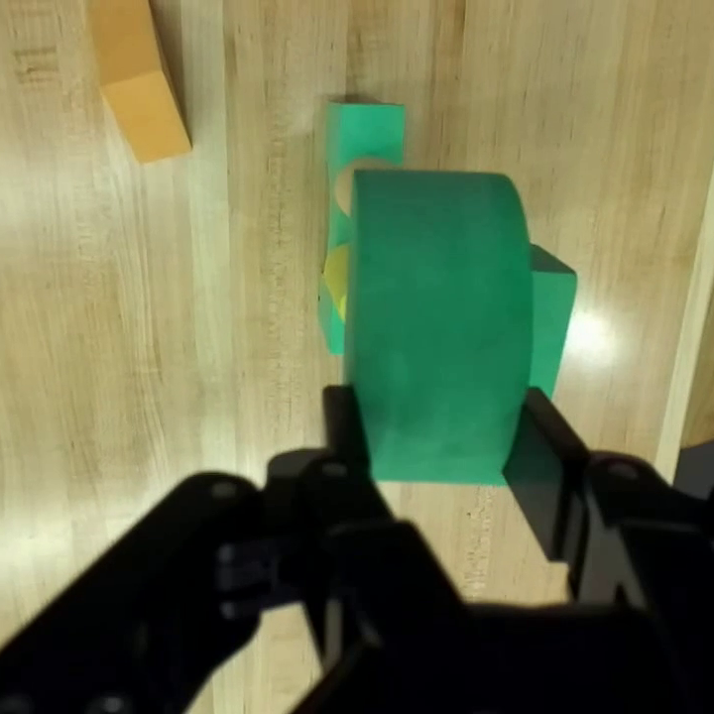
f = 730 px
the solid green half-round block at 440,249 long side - 7.4 cm.
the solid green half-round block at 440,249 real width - 4.0 cm.
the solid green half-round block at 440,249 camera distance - 16.1 cm.
